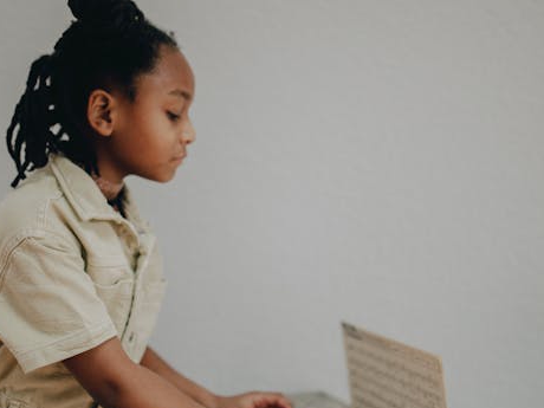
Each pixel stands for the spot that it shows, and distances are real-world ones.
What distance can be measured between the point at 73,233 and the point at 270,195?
66cm

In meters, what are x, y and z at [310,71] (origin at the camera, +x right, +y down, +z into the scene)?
(0.10, -0.34, 1.59)

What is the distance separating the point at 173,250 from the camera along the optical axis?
64.6 inches

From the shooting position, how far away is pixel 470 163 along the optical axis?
1.48 meters

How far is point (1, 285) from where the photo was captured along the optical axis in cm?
99

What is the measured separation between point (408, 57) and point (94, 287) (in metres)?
0.95

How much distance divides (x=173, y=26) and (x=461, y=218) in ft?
2.89

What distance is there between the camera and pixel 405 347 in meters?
1.07

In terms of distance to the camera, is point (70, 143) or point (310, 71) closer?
point (70, 143)

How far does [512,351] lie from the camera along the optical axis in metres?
1.48

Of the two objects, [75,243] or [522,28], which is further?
[522,28]

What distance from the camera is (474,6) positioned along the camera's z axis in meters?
1.47

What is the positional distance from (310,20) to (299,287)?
686 millimetres

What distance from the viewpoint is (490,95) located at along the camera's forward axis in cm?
147

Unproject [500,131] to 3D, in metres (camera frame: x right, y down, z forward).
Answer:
(0.54, -0.17, 1.46)

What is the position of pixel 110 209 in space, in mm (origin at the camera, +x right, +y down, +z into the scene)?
(-290, 11, 1115)

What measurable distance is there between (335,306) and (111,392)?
2.51 ft

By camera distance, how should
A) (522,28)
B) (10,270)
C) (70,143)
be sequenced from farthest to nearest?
(522,28) > (70,143) > (10,270)

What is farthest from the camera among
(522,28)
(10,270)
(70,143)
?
(522,28)

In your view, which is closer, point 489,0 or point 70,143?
point 70,143

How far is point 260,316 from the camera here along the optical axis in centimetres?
164

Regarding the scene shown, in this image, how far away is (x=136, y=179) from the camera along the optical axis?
1628 mm

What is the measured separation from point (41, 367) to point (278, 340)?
74 cm
